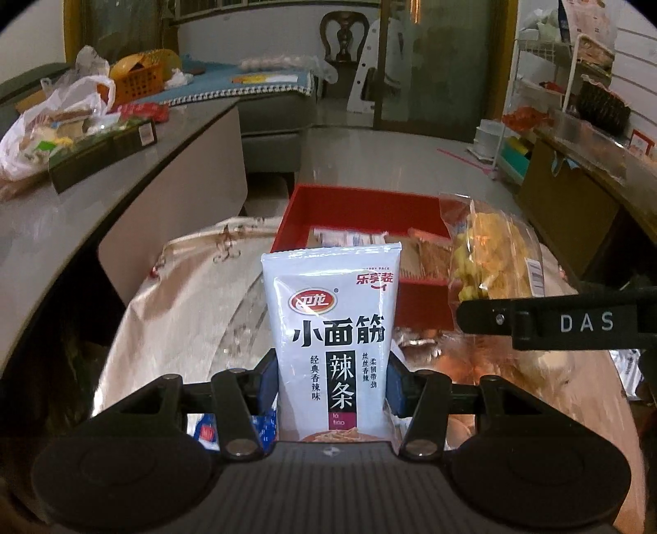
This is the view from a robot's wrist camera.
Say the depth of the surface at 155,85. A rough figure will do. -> 30 inches
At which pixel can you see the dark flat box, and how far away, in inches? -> 102,151, 13 inches
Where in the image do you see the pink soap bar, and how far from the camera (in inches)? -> no pink soap bar in view
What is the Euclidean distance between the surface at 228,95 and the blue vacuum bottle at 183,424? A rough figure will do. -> no blue vacuum bottle visible
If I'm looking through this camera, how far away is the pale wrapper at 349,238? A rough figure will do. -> 16 inches
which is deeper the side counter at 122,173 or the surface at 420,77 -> the surface at 420,77
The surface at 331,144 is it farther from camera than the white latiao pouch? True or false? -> true
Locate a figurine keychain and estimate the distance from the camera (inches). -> not found
